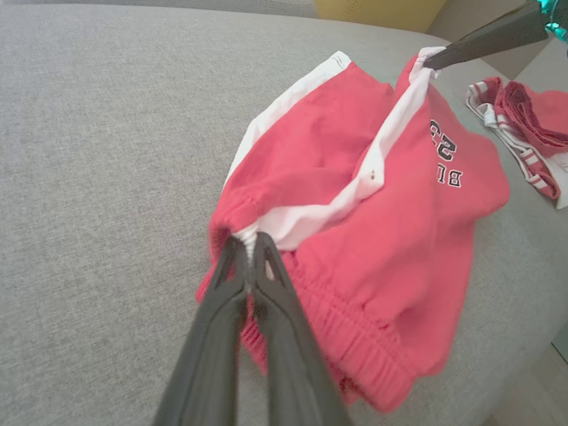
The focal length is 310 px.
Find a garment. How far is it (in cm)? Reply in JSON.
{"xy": [366, 194], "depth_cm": 17.5}
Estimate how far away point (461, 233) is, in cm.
19.8
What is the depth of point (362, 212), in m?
0.159
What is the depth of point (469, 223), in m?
0.206
